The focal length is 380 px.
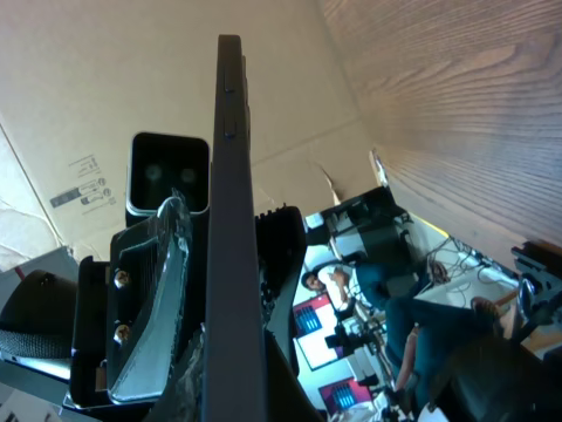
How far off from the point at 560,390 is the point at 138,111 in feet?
2.364

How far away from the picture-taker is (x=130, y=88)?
0.711 metres

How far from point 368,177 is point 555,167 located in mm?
511

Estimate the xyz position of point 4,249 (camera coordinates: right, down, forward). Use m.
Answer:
(-0.562, 0.078, 0.718)

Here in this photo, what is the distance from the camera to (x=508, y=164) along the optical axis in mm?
399

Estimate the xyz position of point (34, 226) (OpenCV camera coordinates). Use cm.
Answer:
(-49.7, 3.2, 72.0)

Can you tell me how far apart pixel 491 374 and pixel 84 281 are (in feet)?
0.915

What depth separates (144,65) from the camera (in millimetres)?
708

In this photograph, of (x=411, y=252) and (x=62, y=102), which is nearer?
(x=62, y=102)

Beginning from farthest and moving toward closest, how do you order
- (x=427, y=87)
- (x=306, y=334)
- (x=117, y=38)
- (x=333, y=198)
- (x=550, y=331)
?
(x=306, y=334) > (x=333, y=198) > (x=117, y=38) > (x=427, y=87) > (x=550, y=331)

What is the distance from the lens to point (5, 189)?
701 mm

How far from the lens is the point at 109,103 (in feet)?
2.327

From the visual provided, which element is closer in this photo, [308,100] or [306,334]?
[308,100]

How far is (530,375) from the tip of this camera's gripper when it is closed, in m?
0.274

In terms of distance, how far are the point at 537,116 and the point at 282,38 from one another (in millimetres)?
532

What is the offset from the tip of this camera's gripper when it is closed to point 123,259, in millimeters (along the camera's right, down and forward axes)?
(-50, -16, 44)

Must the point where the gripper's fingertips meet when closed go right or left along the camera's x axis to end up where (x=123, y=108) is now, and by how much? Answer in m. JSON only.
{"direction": "left", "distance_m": 0.299}

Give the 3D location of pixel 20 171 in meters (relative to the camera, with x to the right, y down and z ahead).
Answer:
(-0.514, -0.078, 0.700)

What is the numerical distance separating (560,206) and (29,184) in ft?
2.700

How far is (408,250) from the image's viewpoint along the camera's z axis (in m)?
3.875

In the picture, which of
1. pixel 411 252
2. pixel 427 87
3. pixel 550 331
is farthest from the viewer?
pixel 411 252

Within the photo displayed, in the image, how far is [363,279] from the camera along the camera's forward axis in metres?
3.758

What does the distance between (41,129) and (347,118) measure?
2.010ft

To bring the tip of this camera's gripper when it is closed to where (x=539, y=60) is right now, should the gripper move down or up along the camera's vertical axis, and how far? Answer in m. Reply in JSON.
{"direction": "up", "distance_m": 0.149}

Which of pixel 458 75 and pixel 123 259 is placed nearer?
pixel 123 259

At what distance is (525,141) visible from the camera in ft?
1.186

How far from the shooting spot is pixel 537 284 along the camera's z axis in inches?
15.38
